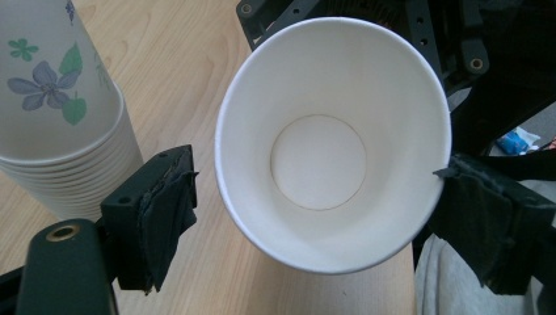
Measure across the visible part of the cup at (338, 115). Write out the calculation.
Real size ≈ 8.1 cm
Opposite edges: (305, 269), (359, 20)
Size in the image = √((359 − 305)² + (269 − 20)²) = 255 px
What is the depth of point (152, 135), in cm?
27.1
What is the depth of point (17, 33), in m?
0.10
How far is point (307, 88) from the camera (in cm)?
11.9
